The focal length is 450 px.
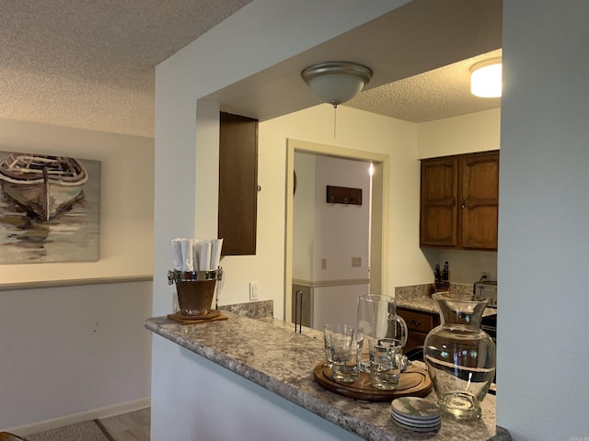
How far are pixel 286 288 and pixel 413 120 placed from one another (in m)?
1.74

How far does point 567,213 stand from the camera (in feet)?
2.82

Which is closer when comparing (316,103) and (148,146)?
(316,103)

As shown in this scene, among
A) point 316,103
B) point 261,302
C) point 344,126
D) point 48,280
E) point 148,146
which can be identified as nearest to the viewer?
point 316,103

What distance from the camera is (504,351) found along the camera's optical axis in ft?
3.11

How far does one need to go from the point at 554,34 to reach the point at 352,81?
0.82 meters

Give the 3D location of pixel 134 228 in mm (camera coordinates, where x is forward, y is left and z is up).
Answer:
(4395, 1564, -77)

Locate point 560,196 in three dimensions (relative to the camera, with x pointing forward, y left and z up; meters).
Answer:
(0.87, -0.52, 0.05)

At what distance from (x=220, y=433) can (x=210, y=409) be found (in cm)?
11

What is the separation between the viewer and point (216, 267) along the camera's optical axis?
1962mm

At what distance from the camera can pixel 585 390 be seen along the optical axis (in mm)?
820

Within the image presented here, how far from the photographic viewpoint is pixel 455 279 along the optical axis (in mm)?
3771

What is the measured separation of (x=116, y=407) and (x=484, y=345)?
11.5 ft

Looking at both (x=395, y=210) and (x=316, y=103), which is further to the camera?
(x=395, y=210)

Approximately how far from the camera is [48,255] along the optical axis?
3.88 metres

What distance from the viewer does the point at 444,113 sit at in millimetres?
3336

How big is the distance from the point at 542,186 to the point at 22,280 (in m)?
4.05

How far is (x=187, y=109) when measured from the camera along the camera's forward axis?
6.95ft

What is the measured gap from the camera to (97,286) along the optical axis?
3.66 m

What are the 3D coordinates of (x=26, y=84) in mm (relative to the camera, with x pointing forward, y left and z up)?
(2729, 1632, 826)

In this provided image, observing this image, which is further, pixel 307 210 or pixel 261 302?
pixel 307 210

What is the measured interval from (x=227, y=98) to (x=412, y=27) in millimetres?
984

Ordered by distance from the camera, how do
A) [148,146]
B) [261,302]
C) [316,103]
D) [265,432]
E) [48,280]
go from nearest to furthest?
1. [265,432]
2. [316,103]
3. [261,302]
4. [48,280]
5. [148,146]
